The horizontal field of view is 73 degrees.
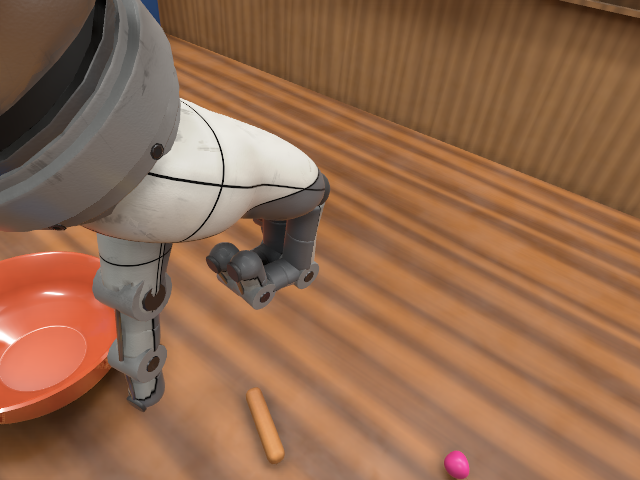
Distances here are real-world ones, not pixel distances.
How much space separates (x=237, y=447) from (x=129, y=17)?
11.94 inches

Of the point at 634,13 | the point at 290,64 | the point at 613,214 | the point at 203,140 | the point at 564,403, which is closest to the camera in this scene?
the point at 203,140

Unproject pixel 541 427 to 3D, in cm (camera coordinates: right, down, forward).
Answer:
(18.4, 15.6, 35.6)

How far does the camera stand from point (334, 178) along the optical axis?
617 mm

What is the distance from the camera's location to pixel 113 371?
354mm

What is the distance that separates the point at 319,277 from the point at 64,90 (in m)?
0.389

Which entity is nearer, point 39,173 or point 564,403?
point 39,173

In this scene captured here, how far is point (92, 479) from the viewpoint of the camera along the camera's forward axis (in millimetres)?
292

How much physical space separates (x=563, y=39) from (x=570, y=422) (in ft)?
3.826

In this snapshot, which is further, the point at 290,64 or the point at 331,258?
the point at 290,64

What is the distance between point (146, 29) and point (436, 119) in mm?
1524

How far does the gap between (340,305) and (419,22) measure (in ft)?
4.107

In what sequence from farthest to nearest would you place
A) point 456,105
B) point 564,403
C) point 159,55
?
point 456,105 > point 564,403 > point 159,55

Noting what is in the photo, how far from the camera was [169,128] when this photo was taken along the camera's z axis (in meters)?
0.103

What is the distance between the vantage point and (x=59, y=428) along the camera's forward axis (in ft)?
1.033

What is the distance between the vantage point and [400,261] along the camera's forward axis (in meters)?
0.495

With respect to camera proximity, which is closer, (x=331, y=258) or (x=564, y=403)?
(x=564, y=403)

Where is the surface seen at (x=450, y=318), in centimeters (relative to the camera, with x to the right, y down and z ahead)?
(13.3, 8.0, 43.7)

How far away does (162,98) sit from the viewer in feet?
0.313

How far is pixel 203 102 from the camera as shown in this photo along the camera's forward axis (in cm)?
76.3

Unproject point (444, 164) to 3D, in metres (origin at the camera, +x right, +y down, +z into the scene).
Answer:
(0.198, -0.120, 0.684)

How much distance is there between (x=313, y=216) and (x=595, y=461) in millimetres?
321

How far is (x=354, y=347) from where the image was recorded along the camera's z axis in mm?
397
